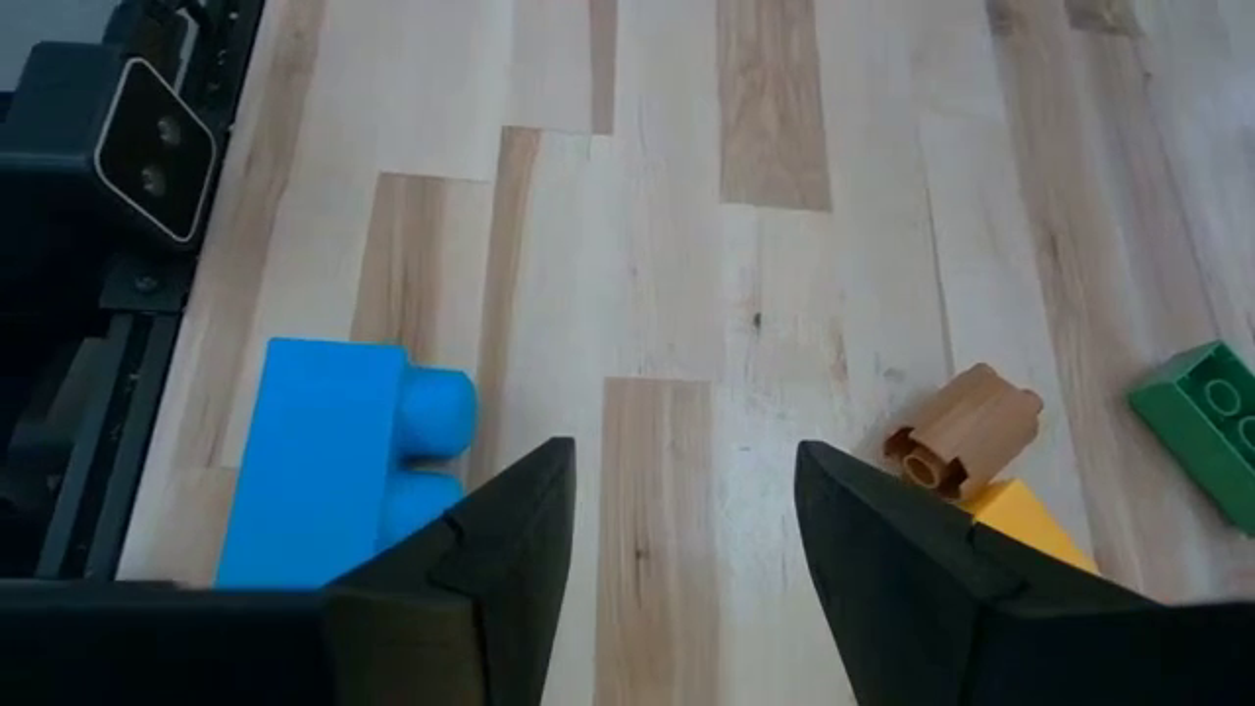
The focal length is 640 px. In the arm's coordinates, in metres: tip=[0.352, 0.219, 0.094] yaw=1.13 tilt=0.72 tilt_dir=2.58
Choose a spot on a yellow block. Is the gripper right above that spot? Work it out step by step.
Yellow block: at (1004, 508)
Spot straight below the gripper: (625, 522)
Offset right in the picture ≈ 0.114 m
Offset up in the picture ≈ 0.003 m
Picture right, in the arm's axes = (cos(yaw), sin(yaw)) = (cos(1.13), sin(1.13)) = (0.427, 0.904)
Picture up, in the arm's axes = (-sin(yaw), cos(yaw)) = (-0.904, 0.427)
Move = offset right · picture right + offset up · picture up = 0.114 · (0.427, 0.904) + 0.003 · (-0.904, 0.427) = (0.046, 0.104) m
Target = tip + move = (0.352, 0.219) + (0.046, 0.104) = (0.398, 0.323) m
Length of the move = √(0.046² + 0.104²) = 0.114 m
Lined up (within 0.02 m)? 0.114 ≥ 0.02, so no
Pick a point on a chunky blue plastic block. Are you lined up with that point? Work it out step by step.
Chunky blue plastic block: at (355, 410)
Spot straight below the gripper: (625, 522)
Offset right in the picture ≈ -0.080 m
Offset up in the picture ≈ 0.026 m
Picture right, in the arm's axes = (cos(yaw), sin(yaw)) = (cos(1.13), sin(1.13)) = (0.427, 0.904)
Picture up, in the arm's axes = (-sin(yaw), cos(yaw)) = (-0.904, 0.427)
Move = offset right · picture right + offset up · picture up = -0.080 · (0.427, 0.904) + 0.026 · (-0.904, 0.427) = (-0.058, -0.061) m
Target = tip + move = (0.352, 0.219) + (-0.058, -0.061) = (0.294, 0.158) m
Length of the move = √((-0.058)² + (-0.061)²) = 0.084 m
Lined up (within 0.02 m)? 0.084 ≥ 0.02, so no
